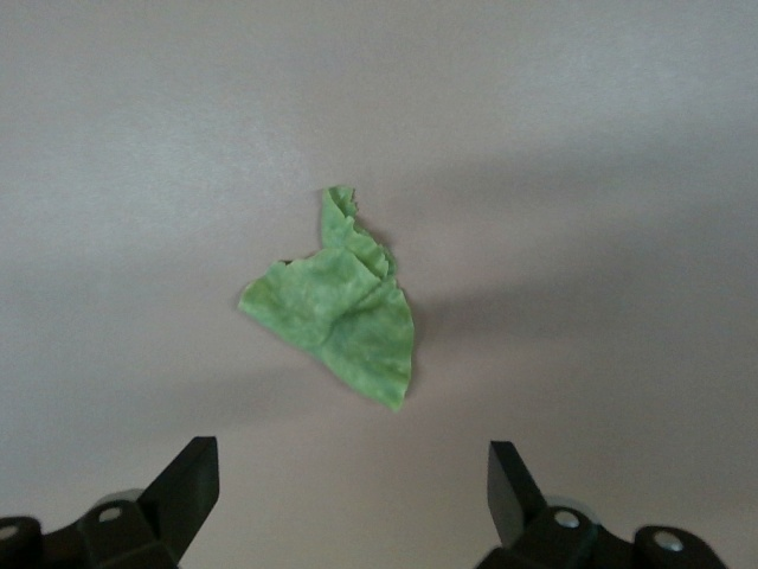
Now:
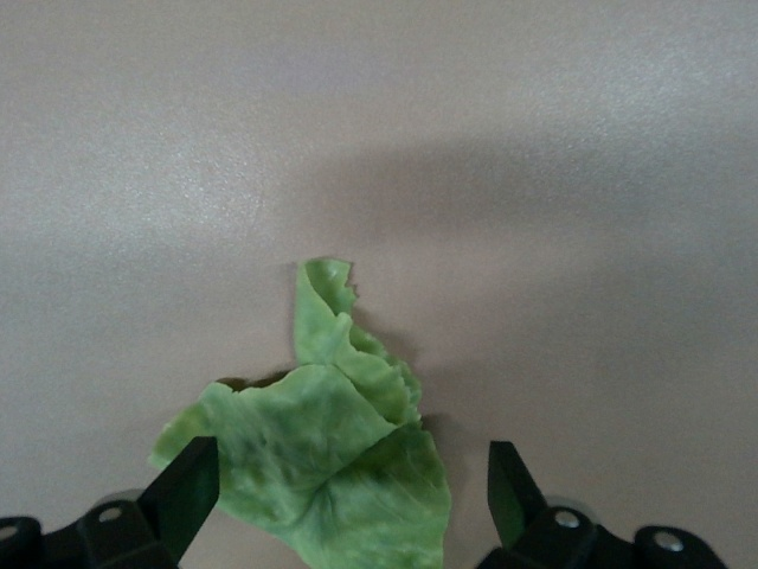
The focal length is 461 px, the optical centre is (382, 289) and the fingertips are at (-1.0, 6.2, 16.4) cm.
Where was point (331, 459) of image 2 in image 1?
[343, 302]
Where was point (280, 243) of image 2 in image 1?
[312, 178]
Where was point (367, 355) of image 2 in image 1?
[363, 236]
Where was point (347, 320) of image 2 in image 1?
[351, 220]
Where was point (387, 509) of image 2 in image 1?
[377, 334]
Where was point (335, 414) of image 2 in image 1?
[345, 274]
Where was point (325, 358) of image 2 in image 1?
[339, 243]
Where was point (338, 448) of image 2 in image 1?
[347, 295]
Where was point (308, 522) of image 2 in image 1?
[330, 341]
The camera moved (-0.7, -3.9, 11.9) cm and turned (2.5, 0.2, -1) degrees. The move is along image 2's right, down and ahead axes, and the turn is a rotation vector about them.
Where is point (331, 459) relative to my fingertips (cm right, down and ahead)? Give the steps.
Match in image 1: (343, 302)
Lens distortion: small
Without the rotation = (343, 302) rotated by (-2.5, -0.2, 1) degrees = (341, 321)
Disparity in y = 321 - 459 = -138 px
Pixels from centre = 321 - 289 = 32 px
Depth = (focal length * move down - pixels from centre * move ahead) / disparity = (461 * (-3.9) - 32 * 11.9) / (-138) = (-1797.9 - 380.8) / (-138) = -2178.7 / (-138) = 15.8 cm
Right of the camera = (x - centre x) * depth / focal length = (331 - 382) * 15.8 / 461 = -1.7 cm
Down from the camera = (y - centre y) * depth / focal length = (459 - 289) * 15.8 / 461 = 5.8 cm
Offset = (right, down, depth) - fingertips = (-1.7, 5.8, 15.8) - (-1.0, 6.2, 16.4) = (-0.7, -0.4, -0.6) cm
Between the fingers? yes
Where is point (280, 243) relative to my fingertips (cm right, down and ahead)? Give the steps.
Match in image 1: (312, 178)
Lens distortion: small
Without the rotation = (312, 178) rotated by (-2.5, -0.2, 1) degrees = (313, 198)
Disparity in y = 198 - 243 = -45 px
Pixels from centre = 198 - 289 = -91 px
Depth = (focal length * move down - pixels from centre * move ahead) / disparity = (461 * (-3.9) - (-91) * 11.9) / (-45) = (-1797.9 - (-1082.9)) / (-45) = -715 / (-45) = 15.9 cm
Right of the camera = (x - centre x) * depth / focal length = (280 - 382) * 15.9 / 461 = -3.5 cm
Down from the camera = (y - centre y) * depth / focal length = (243 - 289) * 15.9 / 461 = -1.6 cm
Offset = (right, down, depth) - fingertips = (-3.5, -1.6, 15.9) - (-1.0, 6.2, 16.4) = (-2.5, -7.8, -0.5) cm
Between the fingers? no
